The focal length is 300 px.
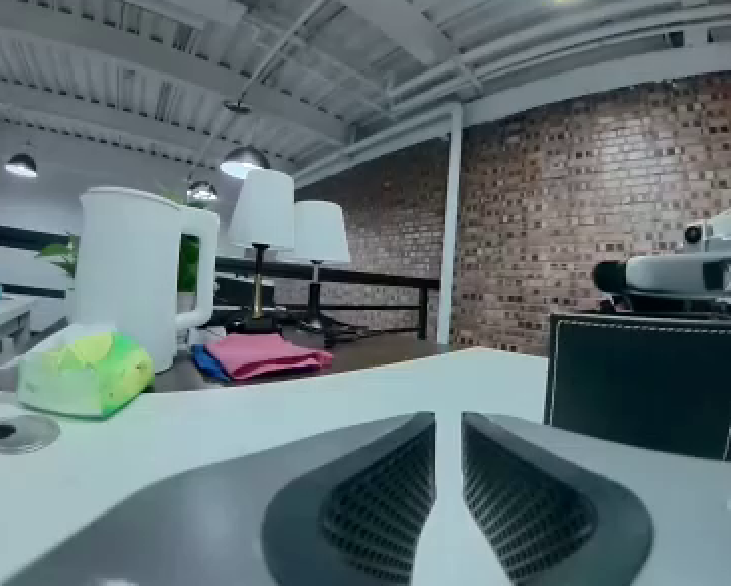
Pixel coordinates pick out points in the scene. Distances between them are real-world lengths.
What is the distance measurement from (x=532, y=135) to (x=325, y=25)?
6.436 ft

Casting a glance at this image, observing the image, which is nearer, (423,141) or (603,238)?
(603,238)

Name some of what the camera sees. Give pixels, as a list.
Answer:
- holder [647,383]

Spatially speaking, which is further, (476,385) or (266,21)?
(266,21)

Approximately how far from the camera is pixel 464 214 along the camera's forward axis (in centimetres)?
246.2

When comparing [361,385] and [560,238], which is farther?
[560,238]

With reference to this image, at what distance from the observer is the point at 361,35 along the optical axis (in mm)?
2070

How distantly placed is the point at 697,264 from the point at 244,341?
0.569 m

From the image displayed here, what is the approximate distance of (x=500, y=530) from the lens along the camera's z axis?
3.22 inches

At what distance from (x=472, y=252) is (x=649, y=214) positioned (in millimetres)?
1393

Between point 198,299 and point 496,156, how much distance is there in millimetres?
2508

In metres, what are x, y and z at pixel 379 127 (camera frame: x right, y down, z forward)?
(0.098, -1.939, 3.305)

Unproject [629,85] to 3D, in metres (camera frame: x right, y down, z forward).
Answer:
(1.828, -1.515, 1.350)

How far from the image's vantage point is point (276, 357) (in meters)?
0.448

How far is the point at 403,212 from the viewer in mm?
3021

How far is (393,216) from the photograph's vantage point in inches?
122.79

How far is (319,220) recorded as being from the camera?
85.7 centimetres

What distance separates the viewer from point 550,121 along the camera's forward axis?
6.122ft
